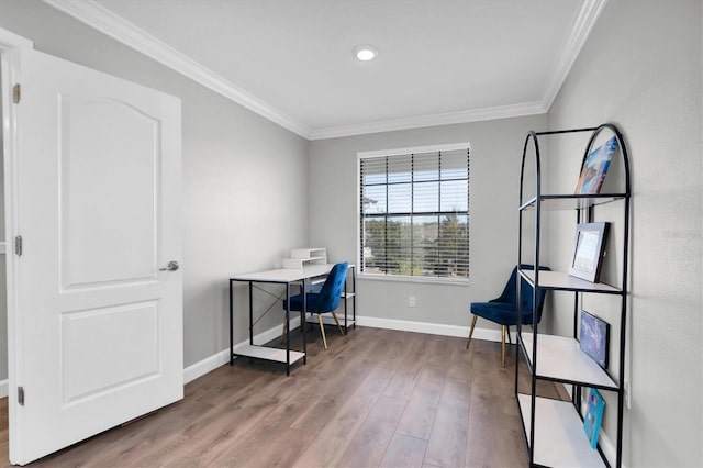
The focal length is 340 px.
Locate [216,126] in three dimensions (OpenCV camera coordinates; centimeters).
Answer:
(-116, -93, 296)

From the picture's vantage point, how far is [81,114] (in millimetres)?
1828

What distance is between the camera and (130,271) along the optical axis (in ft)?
6.65

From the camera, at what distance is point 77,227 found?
1.82 m

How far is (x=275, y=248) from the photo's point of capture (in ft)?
12.4

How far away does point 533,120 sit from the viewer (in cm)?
345

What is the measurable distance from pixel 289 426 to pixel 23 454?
4.17 feet

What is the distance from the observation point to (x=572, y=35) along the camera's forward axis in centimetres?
218

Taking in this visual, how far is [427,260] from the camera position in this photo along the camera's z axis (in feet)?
12.9

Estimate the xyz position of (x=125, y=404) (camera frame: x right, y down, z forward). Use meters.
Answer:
(-1.32, 1.00, 2.00)

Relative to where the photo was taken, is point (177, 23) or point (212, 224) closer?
point (177, 23)

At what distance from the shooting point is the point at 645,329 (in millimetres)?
1361

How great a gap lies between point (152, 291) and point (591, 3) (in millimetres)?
3017

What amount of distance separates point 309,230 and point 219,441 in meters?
2.84

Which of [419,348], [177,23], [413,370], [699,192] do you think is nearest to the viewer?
[699,192]

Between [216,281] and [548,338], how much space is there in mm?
2525

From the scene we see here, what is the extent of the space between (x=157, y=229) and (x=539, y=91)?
3.33 metres

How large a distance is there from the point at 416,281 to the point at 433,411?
71.5 inches

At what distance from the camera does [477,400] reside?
2371 millimetres

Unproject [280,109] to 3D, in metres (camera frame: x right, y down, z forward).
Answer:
(-0.75, -1.31, 3.62)

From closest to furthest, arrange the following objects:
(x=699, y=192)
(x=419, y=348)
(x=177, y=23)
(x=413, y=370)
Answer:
(x=699, y=192)
(x=177, y=23)
(x=413, y=370)
(x=419, y=348)

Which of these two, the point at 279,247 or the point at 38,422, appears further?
the point at 279,247

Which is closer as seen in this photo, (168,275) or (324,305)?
(168,275)
